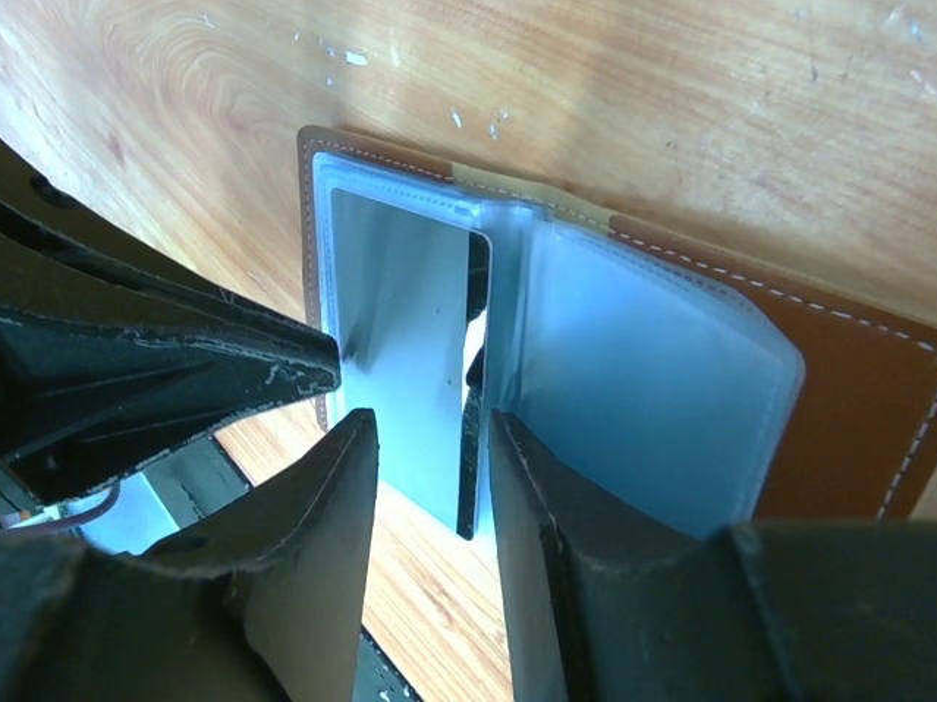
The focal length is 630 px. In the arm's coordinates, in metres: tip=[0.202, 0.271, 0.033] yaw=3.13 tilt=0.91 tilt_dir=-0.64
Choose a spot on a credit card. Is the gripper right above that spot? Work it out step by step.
Credit card: at (474, 409)
Going straight down, the gripper lands at: (451, 404)
Gap right in the picture ~ 0.008 m
Gap up in the picture ~ 0.001 m
Picture right, in the arm's axes = (cos(yaw), sin(yaw)) = (cos(3.13), sin(3.13)) = (-1.000, 0.012)
Picture up, in the arm's axes = (-sin(yaw), cos(yaw)) = (-0.012, -1.000)
Move = gap right * picture right + gap up * picture up = 0.008 * (-1.000, 0.012) + 0.001 * (-0.012, -1.000) = (-0.008, -0.001) m
Target = tip + move = (0.202, 0.271) + (-0.008, -0.001) = (0.194, 0.270) m
Length of the move = sqrt((-0.008)**2 + (-0.001)**2) = 0.008 m
Lined up (within 0.02 m)? 0.008 < 0.02, so yes
